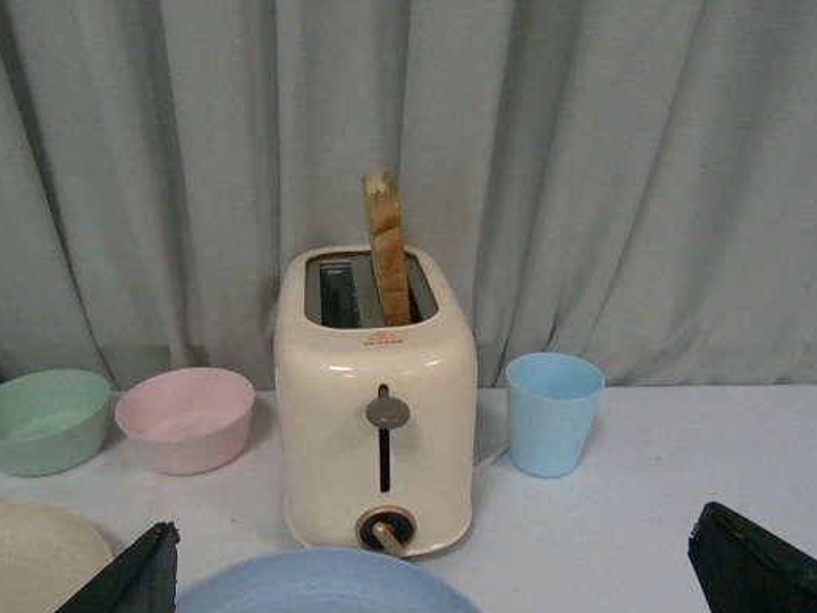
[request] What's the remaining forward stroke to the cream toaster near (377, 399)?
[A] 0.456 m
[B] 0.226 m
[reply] [B]
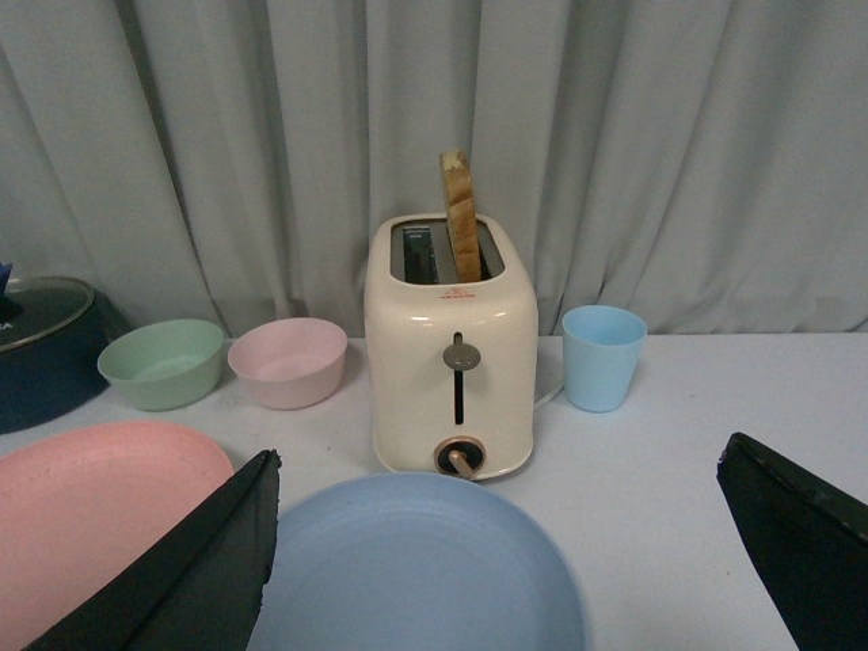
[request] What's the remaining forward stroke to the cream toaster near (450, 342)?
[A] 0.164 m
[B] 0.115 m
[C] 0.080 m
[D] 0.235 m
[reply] [D]
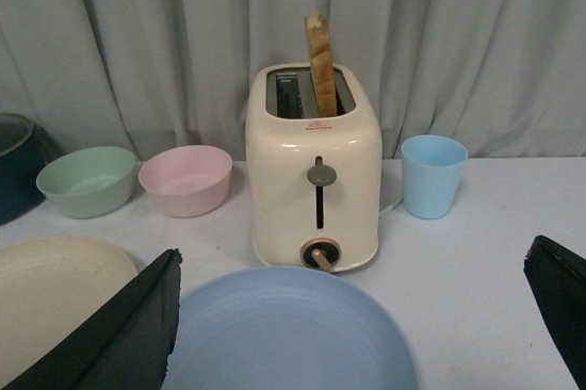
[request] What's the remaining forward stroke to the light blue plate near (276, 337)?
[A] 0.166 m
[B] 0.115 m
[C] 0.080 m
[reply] [A]
